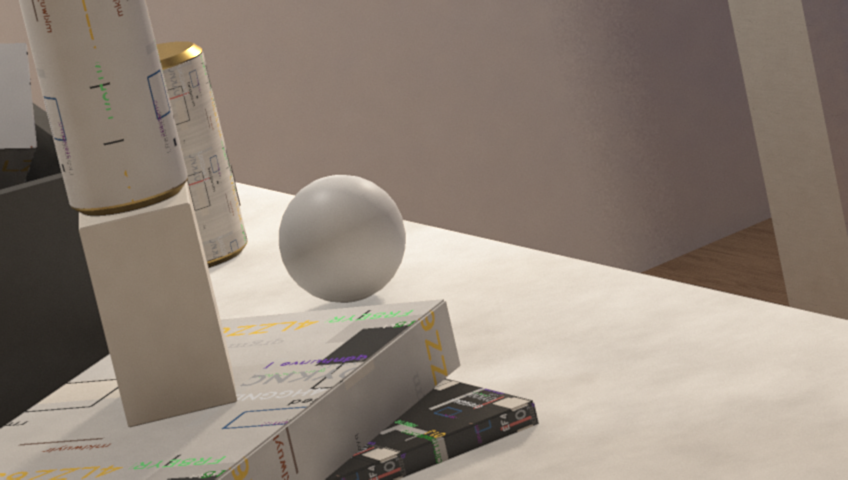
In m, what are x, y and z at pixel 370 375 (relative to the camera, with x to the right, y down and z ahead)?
(-0.024, 0.060, 1.574)

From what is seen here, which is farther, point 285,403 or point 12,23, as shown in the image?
point 12,23

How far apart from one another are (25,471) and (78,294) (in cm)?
23.1

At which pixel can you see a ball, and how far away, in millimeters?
(342, 238), 1821 millimeters

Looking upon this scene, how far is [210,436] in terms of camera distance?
151.1 centimetres

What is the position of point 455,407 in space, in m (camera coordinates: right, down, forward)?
(0.014, 0.075, 1.591)

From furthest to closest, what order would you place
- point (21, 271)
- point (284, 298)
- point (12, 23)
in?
1. point (12, 23)
2. point (284, 298)
3. point (21, 271)

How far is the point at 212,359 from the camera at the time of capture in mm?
1548

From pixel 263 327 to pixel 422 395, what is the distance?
0.10 meters

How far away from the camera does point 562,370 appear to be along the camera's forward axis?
5.415ft

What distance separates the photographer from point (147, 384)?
1.55m

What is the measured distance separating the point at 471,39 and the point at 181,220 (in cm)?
371.2

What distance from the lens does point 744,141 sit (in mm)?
5559

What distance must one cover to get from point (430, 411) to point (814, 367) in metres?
0.17

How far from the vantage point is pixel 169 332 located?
1.54 meters

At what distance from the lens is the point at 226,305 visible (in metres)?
1.91

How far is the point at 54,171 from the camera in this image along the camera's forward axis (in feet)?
6.12
